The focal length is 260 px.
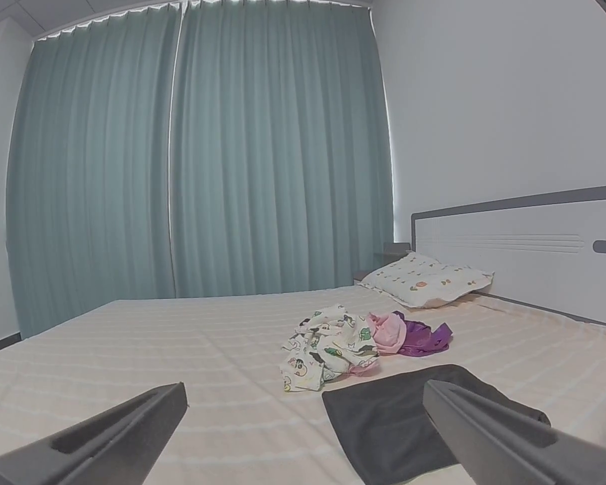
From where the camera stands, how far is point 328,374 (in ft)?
1.706

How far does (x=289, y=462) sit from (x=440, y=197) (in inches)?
59.57

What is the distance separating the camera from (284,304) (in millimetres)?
1237

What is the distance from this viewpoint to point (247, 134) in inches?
71.57

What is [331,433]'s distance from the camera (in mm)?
362

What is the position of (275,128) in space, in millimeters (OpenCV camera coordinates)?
(-201, -846, 1851)

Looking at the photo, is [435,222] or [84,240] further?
[84,240]

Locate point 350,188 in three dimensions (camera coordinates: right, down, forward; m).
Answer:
(0.362, -0.412, 1.963)

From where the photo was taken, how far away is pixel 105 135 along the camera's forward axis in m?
1.623

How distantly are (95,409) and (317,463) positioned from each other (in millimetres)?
451

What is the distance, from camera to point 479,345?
0.615 metres

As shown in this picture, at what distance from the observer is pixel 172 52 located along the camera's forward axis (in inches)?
66.58

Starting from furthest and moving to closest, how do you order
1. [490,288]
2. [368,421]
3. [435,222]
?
1. [435,222]
2. [490,288]
3. [368,421]

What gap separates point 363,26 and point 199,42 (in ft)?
4.728

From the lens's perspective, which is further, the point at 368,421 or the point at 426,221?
the point at 426,221

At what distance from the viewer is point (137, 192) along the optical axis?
66.17 inches

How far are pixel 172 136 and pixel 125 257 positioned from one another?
3.091ft

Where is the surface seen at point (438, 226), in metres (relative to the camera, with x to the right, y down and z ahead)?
(0.788, -0.101, 1.419)

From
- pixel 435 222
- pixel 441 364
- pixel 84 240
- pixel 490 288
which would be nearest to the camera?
pixel 441 364

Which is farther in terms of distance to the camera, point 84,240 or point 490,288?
point 84,240

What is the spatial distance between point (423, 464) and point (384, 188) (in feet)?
6.374

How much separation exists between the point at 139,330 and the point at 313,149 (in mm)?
1622

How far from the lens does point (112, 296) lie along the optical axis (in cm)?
166.0
